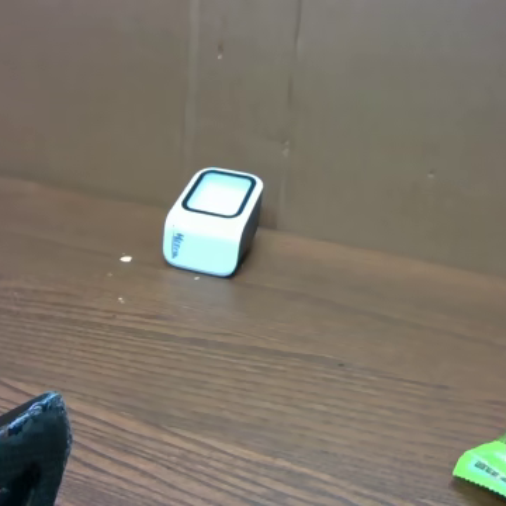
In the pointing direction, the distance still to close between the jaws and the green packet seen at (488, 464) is 14 cm.
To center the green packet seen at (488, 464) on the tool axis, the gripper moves 13 cm to the right and 17 cm down.
